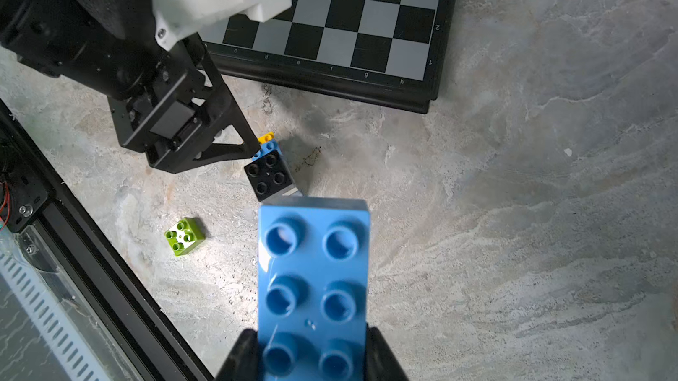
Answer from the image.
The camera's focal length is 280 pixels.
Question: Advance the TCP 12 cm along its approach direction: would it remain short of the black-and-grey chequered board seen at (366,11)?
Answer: Yes

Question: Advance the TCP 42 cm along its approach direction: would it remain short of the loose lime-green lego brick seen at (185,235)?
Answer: No

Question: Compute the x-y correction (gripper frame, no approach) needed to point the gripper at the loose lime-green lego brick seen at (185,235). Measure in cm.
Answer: 14.6 left, then 11.8 down

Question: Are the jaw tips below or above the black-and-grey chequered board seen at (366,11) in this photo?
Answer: Below

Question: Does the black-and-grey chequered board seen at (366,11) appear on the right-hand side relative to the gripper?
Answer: Yes

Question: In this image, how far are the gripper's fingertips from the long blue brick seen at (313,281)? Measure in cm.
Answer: 2.7

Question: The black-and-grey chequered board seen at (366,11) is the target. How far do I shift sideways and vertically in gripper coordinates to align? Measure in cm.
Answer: 6.6 right, then 10.5 up

